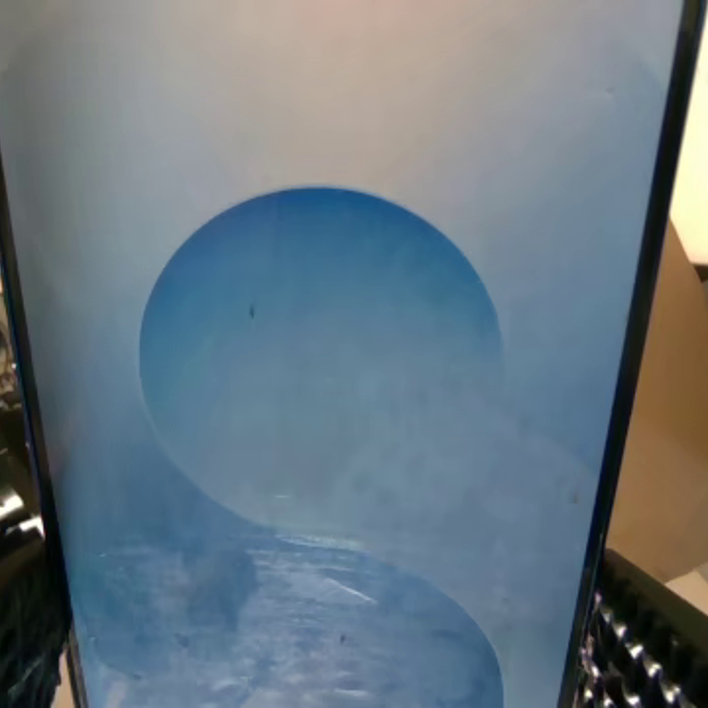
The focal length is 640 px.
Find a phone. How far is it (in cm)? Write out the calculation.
Location: (333, 193)
Edges: (16, 353), (640, 353)
Span in the image = 640 - 16 = 624 px
Physical span ≈ 7.5 cm
Distance from the camera = focal length · physical span / span in the image = 640 · 7.5 / 624 = 7.7 cm
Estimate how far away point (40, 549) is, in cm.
8.7
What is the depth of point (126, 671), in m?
0.091
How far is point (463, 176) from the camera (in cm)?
7.0
